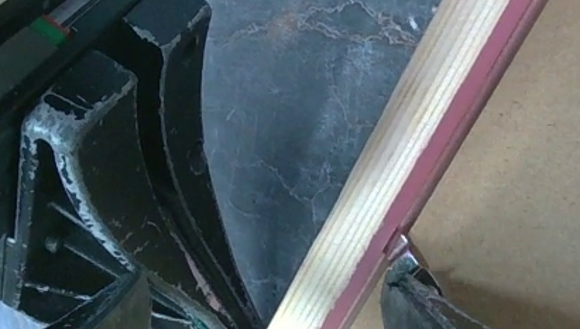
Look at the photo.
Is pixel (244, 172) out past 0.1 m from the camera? yes
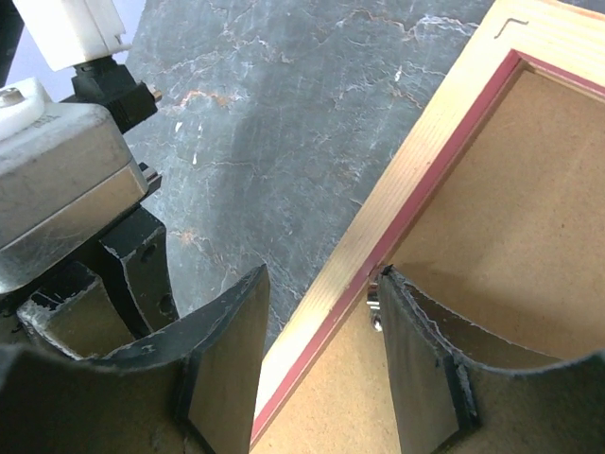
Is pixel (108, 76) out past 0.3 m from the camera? no
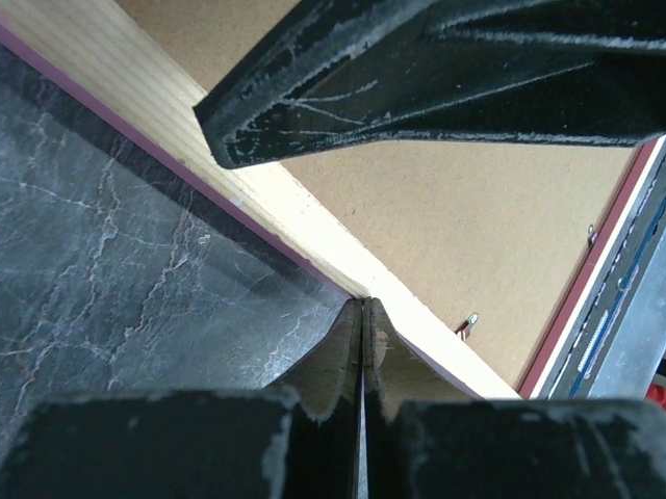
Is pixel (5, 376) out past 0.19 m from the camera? no
